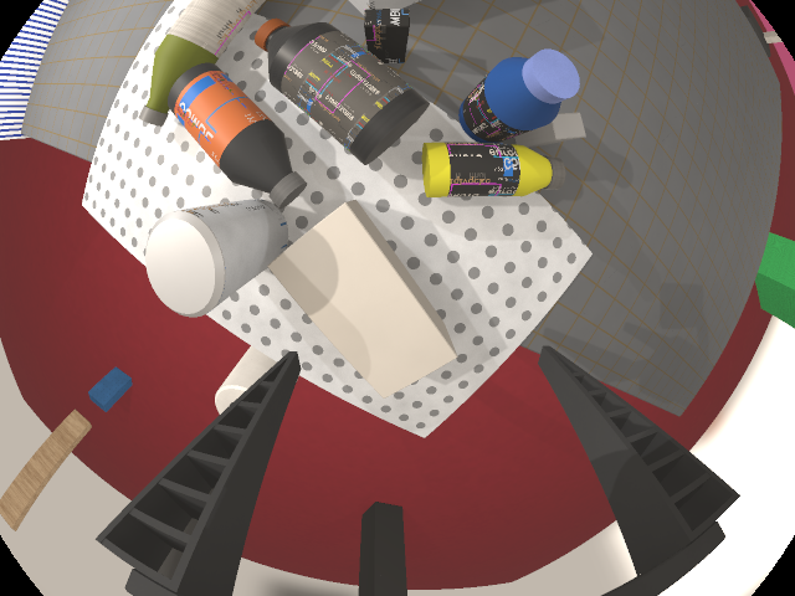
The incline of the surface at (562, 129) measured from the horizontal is 1 deg.
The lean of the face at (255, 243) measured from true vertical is 0 deg.
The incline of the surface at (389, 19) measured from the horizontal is 2 deg.
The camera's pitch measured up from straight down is 21 deg.
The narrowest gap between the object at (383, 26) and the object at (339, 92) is 0.5 centimeters.
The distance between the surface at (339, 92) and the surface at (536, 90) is 11.9 centimeters.
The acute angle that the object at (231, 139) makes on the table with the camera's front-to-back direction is 36 deg.
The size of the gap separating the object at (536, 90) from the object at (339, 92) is 3.1 centimeters.
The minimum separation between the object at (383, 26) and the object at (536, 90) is 6.3 centimeters.
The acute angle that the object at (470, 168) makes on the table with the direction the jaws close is 4 deg.
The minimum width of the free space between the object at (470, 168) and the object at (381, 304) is 5.0 centimeters.
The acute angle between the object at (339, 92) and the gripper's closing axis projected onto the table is 46 deg.
